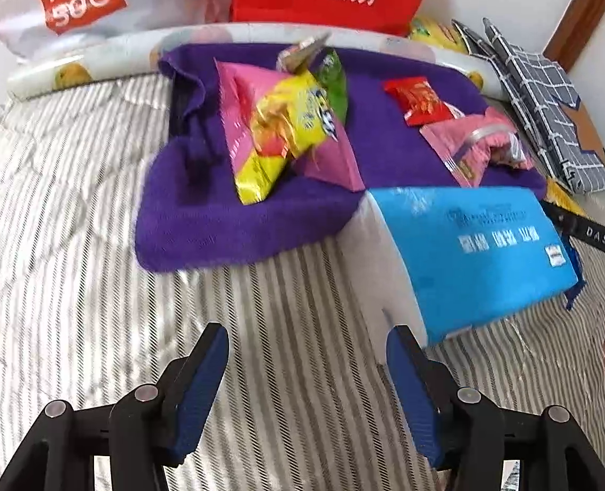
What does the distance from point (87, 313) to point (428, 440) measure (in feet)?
0.603

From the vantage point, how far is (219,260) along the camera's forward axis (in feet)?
0.605

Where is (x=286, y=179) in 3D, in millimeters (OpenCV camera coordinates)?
(-12, -47, 225)

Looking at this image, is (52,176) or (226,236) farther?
(52,176)

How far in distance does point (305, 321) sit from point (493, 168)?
0.246 m

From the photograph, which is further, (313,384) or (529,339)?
(529,339)

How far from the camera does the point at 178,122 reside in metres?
0.208

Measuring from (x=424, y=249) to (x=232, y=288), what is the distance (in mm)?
109

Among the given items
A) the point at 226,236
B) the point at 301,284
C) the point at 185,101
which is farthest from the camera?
the point at 185,101

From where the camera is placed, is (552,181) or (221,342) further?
(552,181)

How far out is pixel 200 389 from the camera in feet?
0.273

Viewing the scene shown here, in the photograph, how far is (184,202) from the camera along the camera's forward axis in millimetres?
168

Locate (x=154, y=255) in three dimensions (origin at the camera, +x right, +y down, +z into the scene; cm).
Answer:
(-8.5, 0.6, 17.3)

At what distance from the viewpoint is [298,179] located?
0.227 m

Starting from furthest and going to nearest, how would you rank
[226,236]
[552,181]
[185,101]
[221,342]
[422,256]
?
1. [552,181]
2. [185,101]
3. [226,236]
4. [422,256]
5. [221,342]

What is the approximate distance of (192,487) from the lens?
124 millimetres

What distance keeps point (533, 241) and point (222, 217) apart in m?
0.192

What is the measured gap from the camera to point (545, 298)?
6.33 inches

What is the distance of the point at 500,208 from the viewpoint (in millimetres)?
180

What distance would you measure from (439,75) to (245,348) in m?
0.369

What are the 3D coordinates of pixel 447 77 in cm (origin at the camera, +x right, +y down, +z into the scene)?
(17.8, -20.8, 33.4)

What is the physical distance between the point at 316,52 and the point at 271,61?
0.383 ft

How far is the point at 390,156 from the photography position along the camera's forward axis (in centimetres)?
26.4
